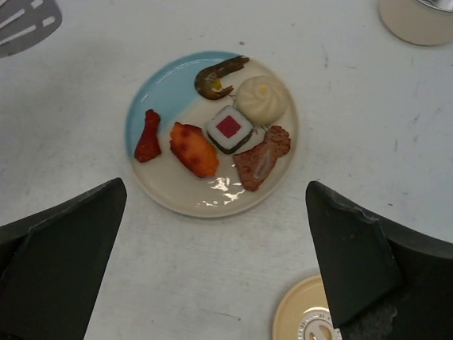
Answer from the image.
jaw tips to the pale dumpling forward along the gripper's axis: 0.182 meters
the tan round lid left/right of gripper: Right
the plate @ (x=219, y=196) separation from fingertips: 0.200 meters
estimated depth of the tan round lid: 0.302 meters
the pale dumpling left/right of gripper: Right
